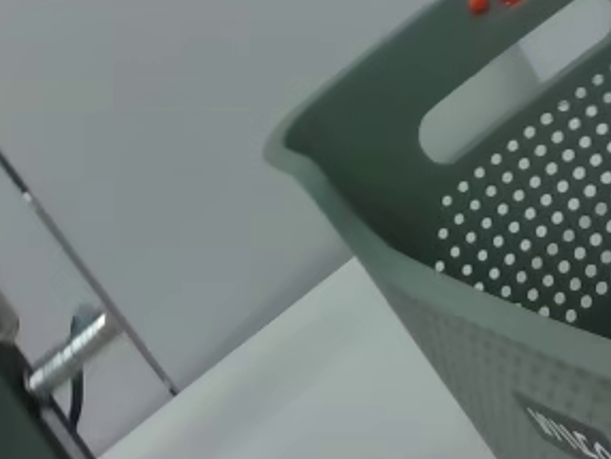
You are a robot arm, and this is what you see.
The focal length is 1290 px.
[request] Camera-wise, the spot at pixel <588, 244> or the spot at pixel <330, 319>, which is closer? Reply in plain English.
[reply] For the spot at pixel <588, 244> versus the spot at pixel <330, 319>, closer to the camera is the spot at pixel <588, 244>.
[request] Is the separation between the spot at pixel <176, 26> and the camera under 150 cm? Return a boolean.
[reply] true
[request] How far into the scene is the spot at pixel <84, 184>, counting from the camera? Reply in plain English.
[reply] In camera coordinates, the spot at pixel <84, 184> has a depth of 80.8 cm.
[request] How far back from the lens is the spot at pixel <327, 344>? Reply in plain English.
[reply] The spot at pixel <327, 344> sits 78.8 cm from the camera.
